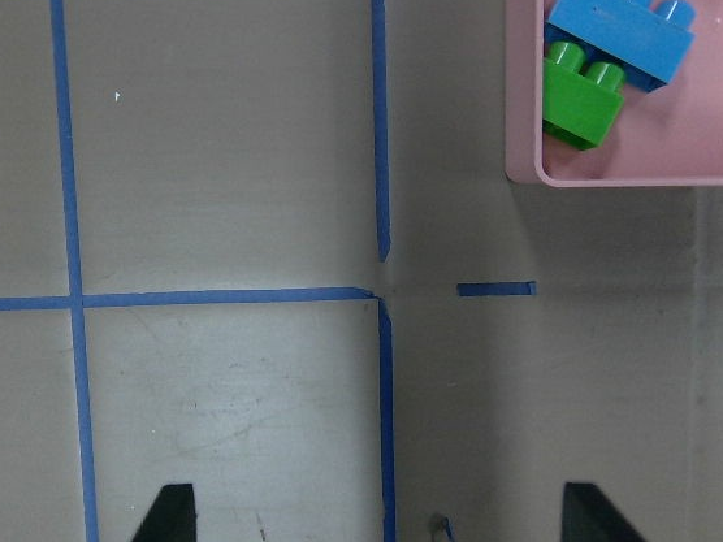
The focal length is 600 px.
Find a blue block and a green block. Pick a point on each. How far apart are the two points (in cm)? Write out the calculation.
Blue block: pixel (617, 26), depth: about 41.2 cm
Green block: pixel (583, 104), depth: about 41.7 cm
Difference in the image plane: about 5.6 cm
Depth difference = 41.7 - 41.2 = 0.5 cm
Straight-line distance = sqrt(difference in the image plane^2 + depth difference^2) = sqrt(5.6^2 + 0.5^2) = 5.6 cm
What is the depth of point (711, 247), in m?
0.458
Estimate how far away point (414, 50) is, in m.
0.450
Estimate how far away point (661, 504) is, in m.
0.477
